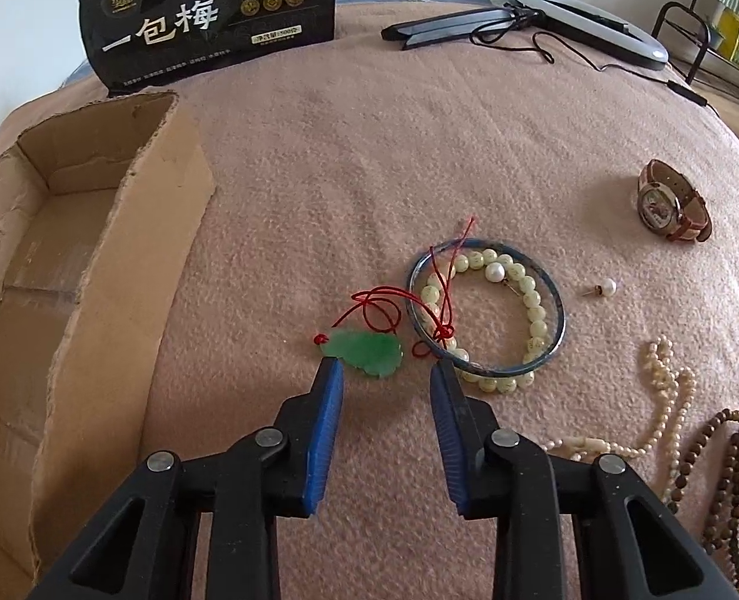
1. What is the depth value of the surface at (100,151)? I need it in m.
Close to 0.158 metres.
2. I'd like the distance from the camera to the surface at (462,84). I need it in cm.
Maybe 23.1 centimetres.
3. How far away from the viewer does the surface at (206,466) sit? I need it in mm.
About 73 millimetres from the camera.
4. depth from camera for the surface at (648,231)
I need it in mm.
About 164 millimetres from the camera.
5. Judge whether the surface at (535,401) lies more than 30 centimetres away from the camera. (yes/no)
No
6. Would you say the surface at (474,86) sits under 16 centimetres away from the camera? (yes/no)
No
